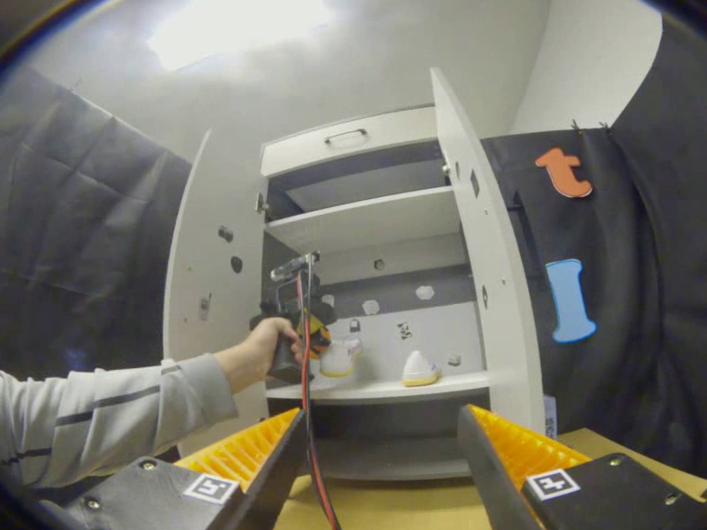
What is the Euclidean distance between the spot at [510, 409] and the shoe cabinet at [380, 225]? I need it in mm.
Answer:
Somewhere around 617 mm.
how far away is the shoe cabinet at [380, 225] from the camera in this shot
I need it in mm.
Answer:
It's 804 mm away.
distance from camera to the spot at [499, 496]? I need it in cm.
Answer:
Close to 6.2 cm.
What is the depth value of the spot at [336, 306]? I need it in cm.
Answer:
I'd estimate 89.1 cm.
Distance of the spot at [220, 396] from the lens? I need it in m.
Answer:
The camera is 0.279 m from the spot at [220, 396].
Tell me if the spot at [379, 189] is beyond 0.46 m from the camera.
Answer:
yep
